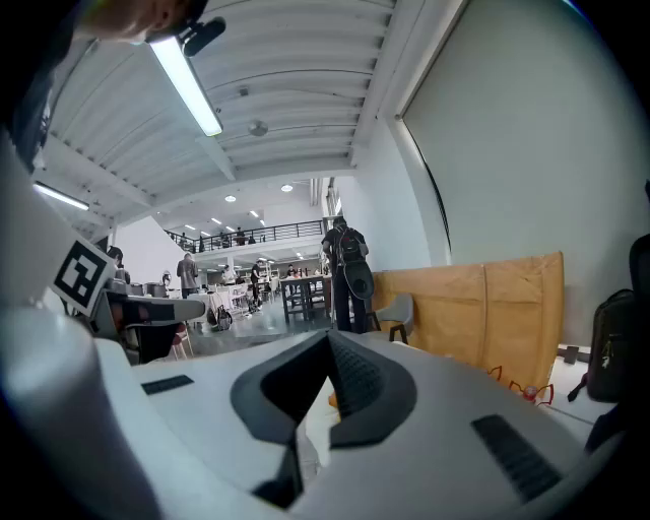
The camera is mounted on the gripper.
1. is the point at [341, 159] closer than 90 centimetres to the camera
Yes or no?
no
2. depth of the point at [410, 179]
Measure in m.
Depth: 1.115 metres.
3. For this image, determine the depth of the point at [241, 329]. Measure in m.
That's 2.316 metres.
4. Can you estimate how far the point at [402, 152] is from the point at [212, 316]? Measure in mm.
Roughly 3529 millimetres in a straight line.
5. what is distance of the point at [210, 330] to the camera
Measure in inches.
87.4 inches or so.
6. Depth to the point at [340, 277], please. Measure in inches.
Around 73.9 inches.
